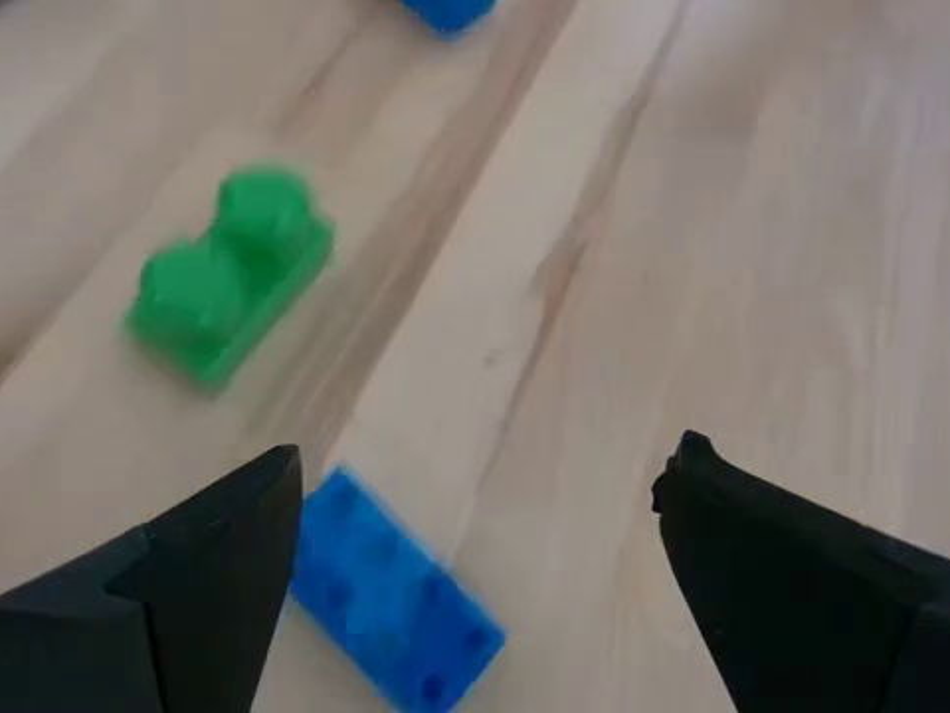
1. Where is the blue block @ column 416, row 632 left-right relative to the gripper fingers, and how far, in cm? Number only. Positive means right.
-1.0
2. Camera-to-blue block @ column 416, row 632 range, in cm? Number only.
15.4
3. In the wrist camera's image, what's the vertical gap between the blue block @ column 416, row 632 and the gripper's pointing direction, in cm? Number only. Positive means up.
-5.9
